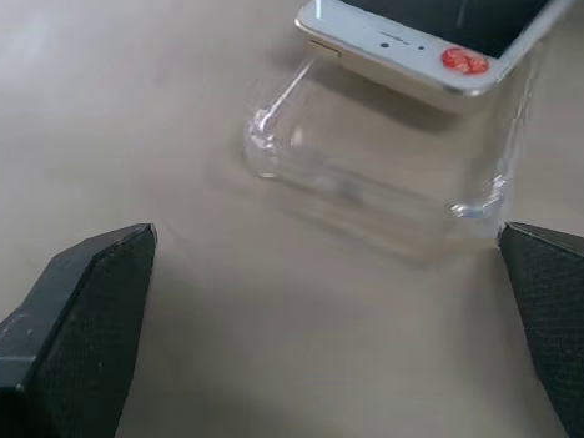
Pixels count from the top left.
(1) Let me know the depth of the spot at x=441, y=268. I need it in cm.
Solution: The depth is 10.1 cm.
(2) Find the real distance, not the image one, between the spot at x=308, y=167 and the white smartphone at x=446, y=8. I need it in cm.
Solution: It comes to 5.9 cm.
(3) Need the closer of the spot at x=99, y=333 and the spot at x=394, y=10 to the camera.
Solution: Should be the spot at x=99, y=333.
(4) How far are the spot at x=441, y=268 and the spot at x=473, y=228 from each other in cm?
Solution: It comes to 1.2 cm.
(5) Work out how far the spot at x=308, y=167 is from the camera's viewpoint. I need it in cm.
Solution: Estimated at 11.5 cm.
